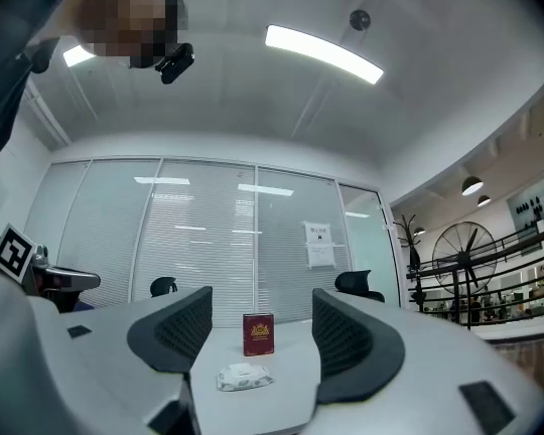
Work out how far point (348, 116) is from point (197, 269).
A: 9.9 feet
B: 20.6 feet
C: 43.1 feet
A
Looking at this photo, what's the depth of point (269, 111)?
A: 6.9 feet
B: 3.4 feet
A
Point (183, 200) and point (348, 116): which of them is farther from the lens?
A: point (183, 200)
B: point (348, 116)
B
